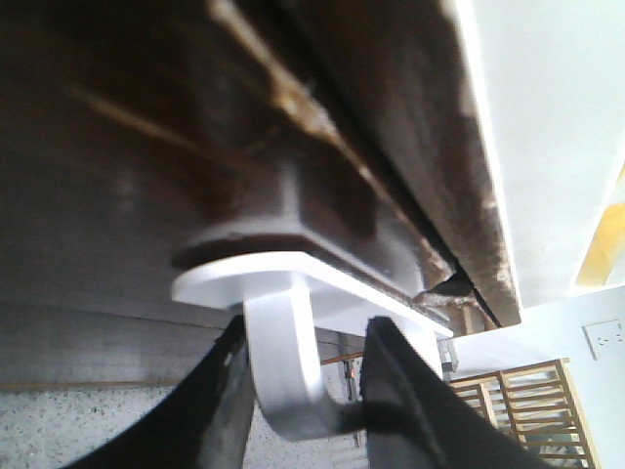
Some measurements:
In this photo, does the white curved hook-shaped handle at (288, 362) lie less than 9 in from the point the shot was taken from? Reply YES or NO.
YES
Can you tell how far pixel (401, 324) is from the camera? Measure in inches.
7.1 in
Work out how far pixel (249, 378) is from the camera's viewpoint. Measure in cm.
9.2 cm
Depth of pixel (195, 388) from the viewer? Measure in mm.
80 mm
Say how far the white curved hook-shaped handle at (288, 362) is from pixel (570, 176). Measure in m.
0.073 m
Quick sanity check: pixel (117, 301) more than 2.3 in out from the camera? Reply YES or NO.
YES
